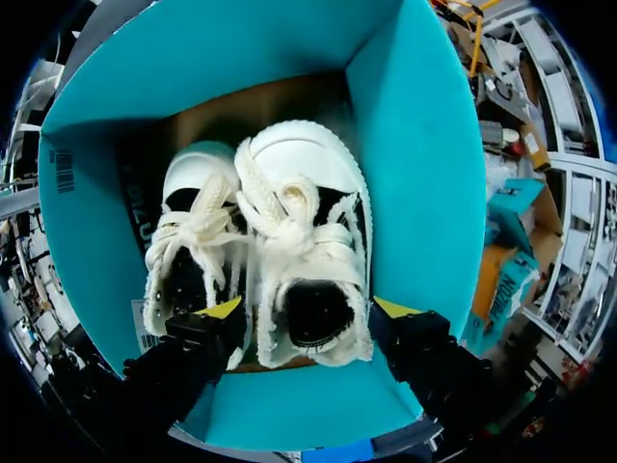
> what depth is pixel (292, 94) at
18.3 cm
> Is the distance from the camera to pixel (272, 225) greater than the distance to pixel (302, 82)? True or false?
false
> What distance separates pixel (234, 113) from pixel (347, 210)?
16.2 cm
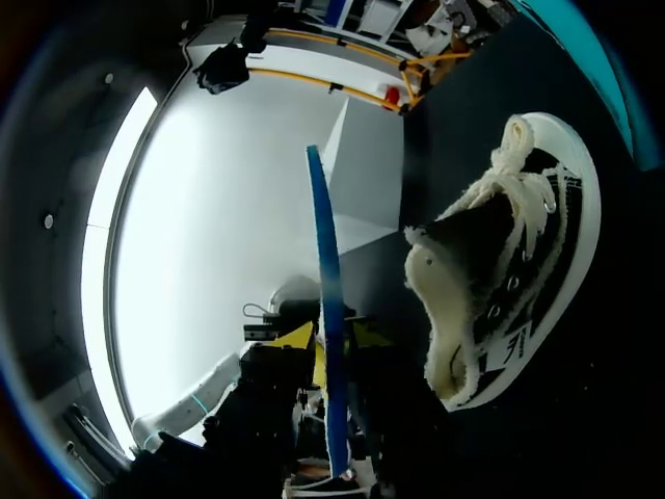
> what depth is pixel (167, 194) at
139.1 cm
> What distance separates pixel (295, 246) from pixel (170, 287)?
106.7 cm
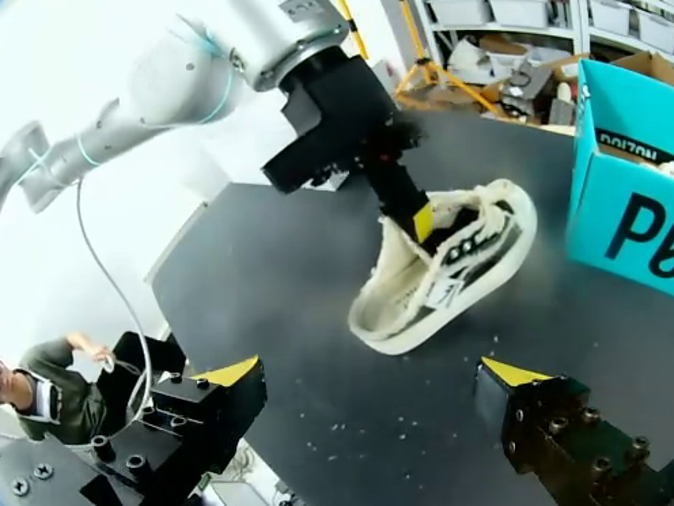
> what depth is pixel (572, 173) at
31.8 cm
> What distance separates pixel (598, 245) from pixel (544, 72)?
171.1 cm
